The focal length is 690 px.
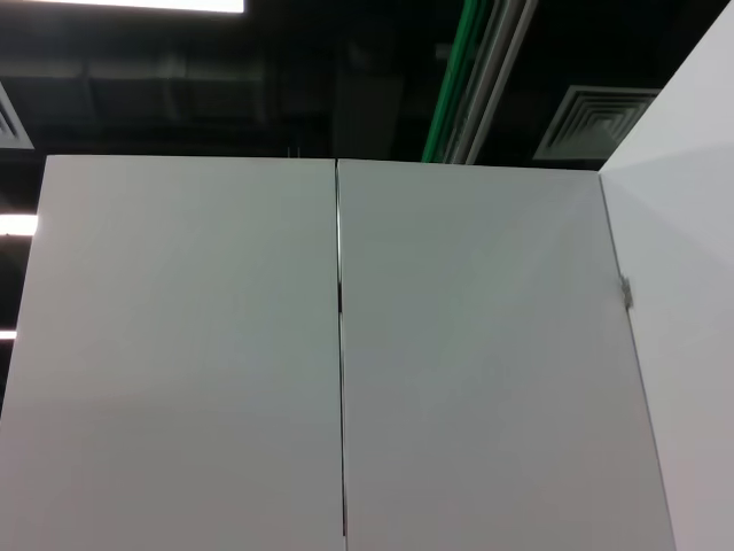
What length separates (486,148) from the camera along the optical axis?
3.520 metres

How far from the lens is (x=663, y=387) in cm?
89.3

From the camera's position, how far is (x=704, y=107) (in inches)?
33.11

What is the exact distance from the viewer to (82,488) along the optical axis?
2.530 feet

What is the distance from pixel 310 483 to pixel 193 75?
2536mm

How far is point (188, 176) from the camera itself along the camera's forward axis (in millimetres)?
958

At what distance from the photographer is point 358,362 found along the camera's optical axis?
2.887 ft

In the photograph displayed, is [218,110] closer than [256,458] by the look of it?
No

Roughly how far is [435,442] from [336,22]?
90.13 inches

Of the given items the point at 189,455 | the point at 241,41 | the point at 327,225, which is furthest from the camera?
the point at 241,41

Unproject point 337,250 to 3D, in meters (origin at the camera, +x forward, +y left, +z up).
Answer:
(0.943, 0.051, 0.036)

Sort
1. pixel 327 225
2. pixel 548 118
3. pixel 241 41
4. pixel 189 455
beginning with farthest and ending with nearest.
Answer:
1. pixel 548 118
2. pixel 241 41
3. pixel 327 225
4. pixel 189 455

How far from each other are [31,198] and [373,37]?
203.0cm

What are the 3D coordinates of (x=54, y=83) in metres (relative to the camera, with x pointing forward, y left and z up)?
(2.998, 1.370, 0.829)

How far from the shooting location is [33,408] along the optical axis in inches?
31.53

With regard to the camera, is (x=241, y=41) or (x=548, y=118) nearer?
(x=241, y=41)

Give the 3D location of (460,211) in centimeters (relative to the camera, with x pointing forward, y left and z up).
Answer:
(100.1, -12.3, 9.4)

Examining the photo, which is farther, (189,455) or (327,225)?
(327,225)

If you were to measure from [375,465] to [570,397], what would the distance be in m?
0.274

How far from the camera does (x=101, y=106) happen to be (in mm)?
3111

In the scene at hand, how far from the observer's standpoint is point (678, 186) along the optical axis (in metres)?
0.883

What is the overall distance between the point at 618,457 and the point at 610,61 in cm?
258.7

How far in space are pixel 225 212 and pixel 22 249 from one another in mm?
3223
